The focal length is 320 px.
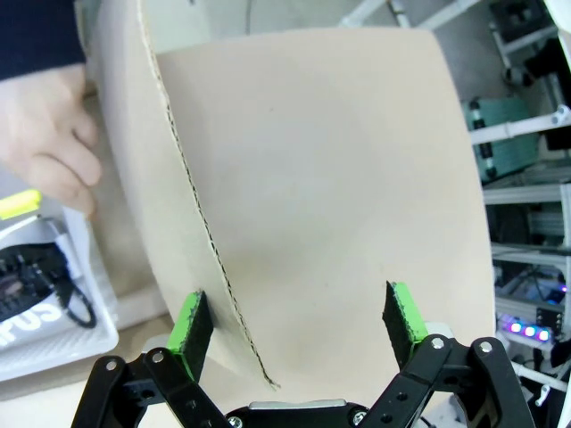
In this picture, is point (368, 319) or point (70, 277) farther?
point (368, 319)

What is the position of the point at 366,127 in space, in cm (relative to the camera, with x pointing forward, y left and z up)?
(38.3, -9.9, 11.5)

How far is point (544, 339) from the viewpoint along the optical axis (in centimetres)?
130.5

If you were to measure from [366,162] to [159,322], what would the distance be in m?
0.30

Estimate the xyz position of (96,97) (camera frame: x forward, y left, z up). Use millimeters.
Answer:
(281, 197, 128)

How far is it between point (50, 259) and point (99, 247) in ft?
0.18

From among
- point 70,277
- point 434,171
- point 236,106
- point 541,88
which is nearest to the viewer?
point 70,277

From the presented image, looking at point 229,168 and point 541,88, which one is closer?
point 229,168

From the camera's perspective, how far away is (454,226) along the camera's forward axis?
430 mm

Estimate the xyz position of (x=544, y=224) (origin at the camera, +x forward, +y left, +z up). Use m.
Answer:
(1.332, -1.364, -0.018)

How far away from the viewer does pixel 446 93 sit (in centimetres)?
42.5

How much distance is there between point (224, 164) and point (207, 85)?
91 millimetres

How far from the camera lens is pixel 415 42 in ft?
1.34

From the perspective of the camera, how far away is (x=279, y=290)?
355 mm

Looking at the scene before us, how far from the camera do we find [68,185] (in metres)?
0.19

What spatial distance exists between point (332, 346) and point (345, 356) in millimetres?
26

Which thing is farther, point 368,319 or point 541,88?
point 541,88

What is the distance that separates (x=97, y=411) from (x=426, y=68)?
20.21 inches

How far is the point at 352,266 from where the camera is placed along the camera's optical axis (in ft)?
1.25

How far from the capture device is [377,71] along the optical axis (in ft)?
1.27

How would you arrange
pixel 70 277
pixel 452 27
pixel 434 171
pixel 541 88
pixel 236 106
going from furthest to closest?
pixel 541 88, pixel 452 27, pixel 434 171, pixel 236 106, pixel 70 277

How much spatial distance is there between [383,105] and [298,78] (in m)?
0.12

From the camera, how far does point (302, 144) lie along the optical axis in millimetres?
359
